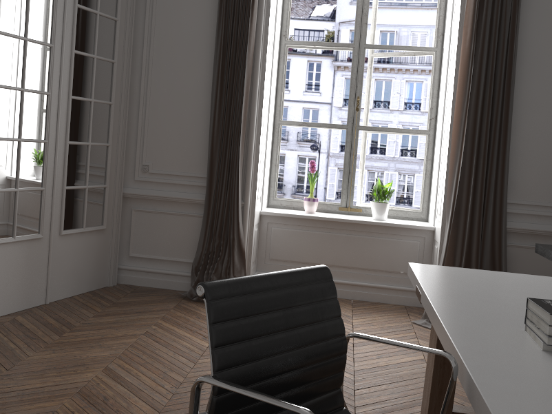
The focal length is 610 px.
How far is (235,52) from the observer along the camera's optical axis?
485cm

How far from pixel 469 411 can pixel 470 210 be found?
2.35 metres

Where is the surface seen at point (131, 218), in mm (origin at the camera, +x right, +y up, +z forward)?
(-1220, -93, 5114)

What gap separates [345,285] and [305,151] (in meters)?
3.43

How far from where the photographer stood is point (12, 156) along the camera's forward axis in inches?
154

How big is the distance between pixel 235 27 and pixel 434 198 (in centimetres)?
219

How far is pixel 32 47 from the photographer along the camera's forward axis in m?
3.96

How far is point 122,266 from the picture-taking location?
16.9ft

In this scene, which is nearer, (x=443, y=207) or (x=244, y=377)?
(x=244, y=377)

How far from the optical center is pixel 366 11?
5395 millimetres

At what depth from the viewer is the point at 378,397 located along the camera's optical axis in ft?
10.6

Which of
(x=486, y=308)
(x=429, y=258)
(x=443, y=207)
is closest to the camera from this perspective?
(x=486, y=308)

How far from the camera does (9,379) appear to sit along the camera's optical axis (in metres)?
3.03

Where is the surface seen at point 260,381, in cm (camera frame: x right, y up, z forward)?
(-4, -41, 146)

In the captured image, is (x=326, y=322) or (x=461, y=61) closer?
(x=326, y=322)

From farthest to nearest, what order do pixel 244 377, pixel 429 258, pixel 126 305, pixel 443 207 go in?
pixel 429 258 > pixel 443 207 > pixel 126 305 > pixel 244 377

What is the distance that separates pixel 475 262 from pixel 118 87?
309 cm

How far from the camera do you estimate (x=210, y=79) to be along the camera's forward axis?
16.3ft

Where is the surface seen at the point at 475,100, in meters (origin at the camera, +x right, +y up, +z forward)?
(1.49, 0.80, 4.59)

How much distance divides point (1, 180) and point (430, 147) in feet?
11.6

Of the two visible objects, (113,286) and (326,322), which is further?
(113,286)

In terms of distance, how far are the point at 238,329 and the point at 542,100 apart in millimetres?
4023

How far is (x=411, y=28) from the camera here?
8.13m
